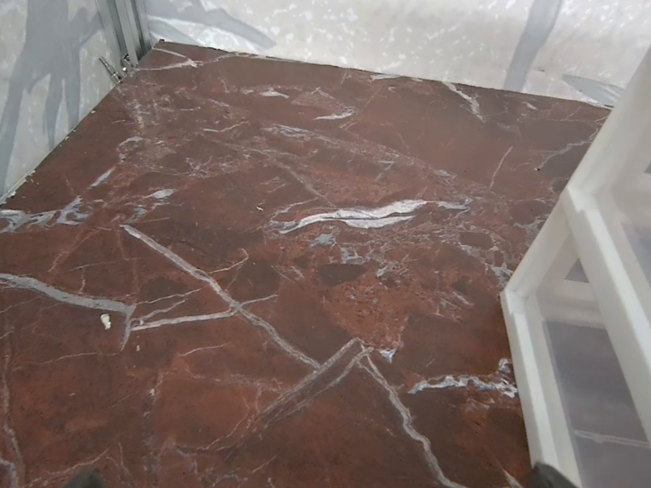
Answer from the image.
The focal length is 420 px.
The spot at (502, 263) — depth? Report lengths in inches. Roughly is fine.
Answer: 10 in
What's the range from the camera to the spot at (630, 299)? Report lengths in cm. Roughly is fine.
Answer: 14 cm
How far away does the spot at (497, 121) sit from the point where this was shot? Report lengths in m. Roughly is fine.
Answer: 0.35 m
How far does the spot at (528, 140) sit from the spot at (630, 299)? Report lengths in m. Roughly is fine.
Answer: 0.23 m
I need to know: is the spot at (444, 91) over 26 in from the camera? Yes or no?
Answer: no
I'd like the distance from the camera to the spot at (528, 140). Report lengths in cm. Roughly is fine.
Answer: 34 cm
